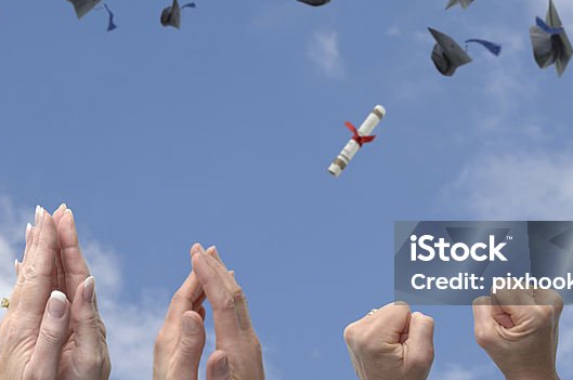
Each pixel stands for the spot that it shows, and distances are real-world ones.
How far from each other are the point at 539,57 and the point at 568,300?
4.51 metres

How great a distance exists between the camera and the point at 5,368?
399 centimetres

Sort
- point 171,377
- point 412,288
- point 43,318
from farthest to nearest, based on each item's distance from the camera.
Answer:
point 412,288
point 171,377
point 43,318

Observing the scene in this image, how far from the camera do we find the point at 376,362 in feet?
15.8

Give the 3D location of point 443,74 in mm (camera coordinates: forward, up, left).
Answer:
(8872, 969, -1312)

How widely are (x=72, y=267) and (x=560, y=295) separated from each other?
88.9 inches

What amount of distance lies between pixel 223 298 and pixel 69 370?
1.04 metres

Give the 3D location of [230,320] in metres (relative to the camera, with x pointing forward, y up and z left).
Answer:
(4.87, -0.59, 0.26)

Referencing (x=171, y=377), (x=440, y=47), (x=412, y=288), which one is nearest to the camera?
(x=171, y=377)

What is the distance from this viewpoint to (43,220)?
4.36m

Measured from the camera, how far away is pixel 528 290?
507cm

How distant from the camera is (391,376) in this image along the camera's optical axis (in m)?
4.81

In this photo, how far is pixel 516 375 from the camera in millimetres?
5078

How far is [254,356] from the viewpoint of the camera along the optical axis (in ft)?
16.1

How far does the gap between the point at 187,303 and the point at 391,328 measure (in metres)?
0.97

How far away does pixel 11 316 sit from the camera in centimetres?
414

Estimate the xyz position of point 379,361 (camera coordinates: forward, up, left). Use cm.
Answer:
(480, -76, -42)

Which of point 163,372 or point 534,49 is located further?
point 534,49

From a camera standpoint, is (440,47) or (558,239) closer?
(558,239)

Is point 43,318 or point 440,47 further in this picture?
point 440,47

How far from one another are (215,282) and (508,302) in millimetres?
1386

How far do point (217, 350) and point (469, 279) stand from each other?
149cm

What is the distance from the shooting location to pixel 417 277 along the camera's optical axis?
5.62 m
